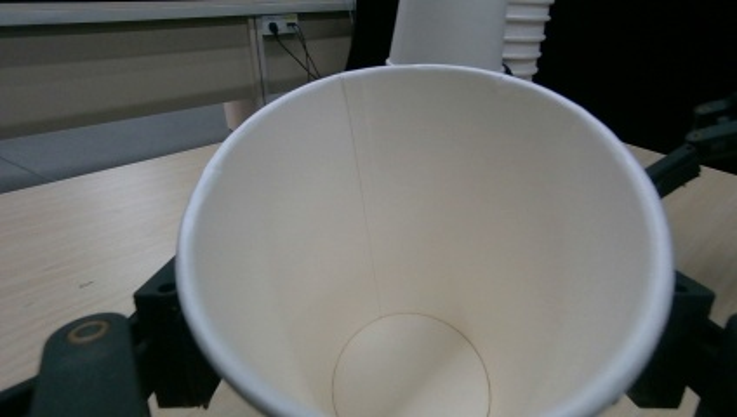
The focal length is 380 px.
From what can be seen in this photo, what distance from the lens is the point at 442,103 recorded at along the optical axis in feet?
0.317

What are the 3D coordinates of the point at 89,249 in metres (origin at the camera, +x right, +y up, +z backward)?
(-0.224, -0.032, -0.301)

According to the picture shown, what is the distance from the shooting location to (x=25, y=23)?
1177mm

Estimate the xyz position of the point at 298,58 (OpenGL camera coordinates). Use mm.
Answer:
(-325, 693, -1729)

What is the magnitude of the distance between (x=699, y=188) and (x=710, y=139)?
241 millimetres

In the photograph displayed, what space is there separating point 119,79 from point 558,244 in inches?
66.44

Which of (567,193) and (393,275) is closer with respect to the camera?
(567,193)

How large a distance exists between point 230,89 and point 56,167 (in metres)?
0.899

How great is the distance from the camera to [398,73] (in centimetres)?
9.4

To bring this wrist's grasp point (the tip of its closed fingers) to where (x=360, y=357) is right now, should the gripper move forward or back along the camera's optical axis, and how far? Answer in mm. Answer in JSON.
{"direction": "forward", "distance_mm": 28}

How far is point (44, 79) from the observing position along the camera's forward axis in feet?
4.169

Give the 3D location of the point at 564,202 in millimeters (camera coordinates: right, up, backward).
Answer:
(43, 1, -83)

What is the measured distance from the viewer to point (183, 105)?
154.8 centimetres

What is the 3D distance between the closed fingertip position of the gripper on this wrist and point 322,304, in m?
0.034

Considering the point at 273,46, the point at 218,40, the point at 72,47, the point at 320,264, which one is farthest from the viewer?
the point at 273,46

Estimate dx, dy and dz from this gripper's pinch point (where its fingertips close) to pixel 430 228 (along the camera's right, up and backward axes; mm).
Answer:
(11, 1, -11)

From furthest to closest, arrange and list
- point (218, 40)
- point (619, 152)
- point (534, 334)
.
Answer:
1. point (218, 40)
2. point (534, 334)
3. point (619, 152)

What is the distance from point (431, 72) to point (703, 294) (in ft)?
0.227

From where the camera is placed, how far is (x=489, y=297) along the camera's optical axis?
0.391ft

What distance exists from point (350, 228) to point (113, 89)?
1.643 m

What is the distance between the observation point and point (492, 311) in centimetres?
11.9

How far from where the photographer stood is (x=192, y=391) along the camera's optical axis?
0.243 feet

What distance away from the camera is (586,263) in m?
0.075

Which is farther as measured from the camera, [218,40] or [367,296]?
[218,40]

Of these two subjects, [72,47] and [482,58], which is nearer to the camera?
[482,58]

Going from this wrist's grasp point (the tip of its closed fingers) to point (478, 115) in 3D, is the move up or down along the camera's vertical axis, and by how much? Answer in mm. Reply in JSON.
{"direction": "up", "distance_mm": 31}

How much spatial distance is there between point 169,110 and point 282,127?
66.39 inches
